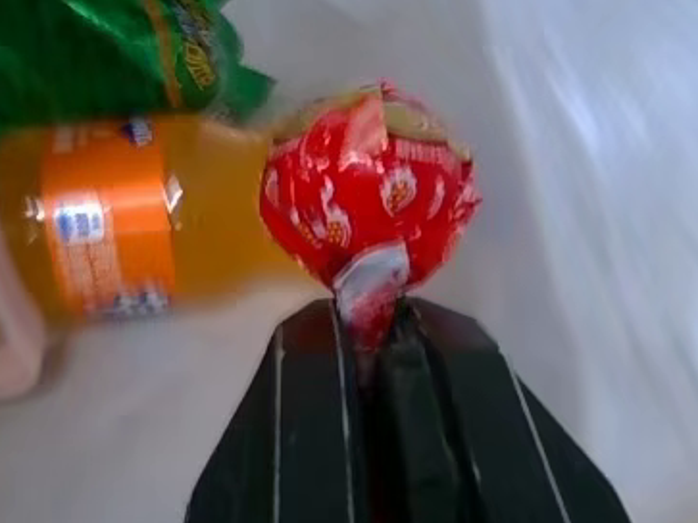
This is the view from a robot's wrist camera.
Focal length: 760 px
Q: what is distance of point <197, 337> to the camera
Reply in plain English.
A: Along the camera's viewing axis, point <197, 337> is 209 mm out.
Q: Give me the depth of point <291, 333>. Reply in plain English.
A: In this image, the depth of point <291, 333> is roughly 81 mm.
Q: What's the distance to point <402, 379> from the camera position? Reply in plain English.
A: Point <402, 379> appears at a camera distance of 74 mm.
